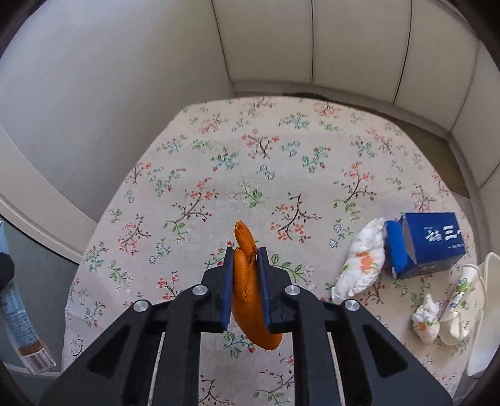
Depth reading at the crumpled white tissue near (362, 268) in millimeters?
139

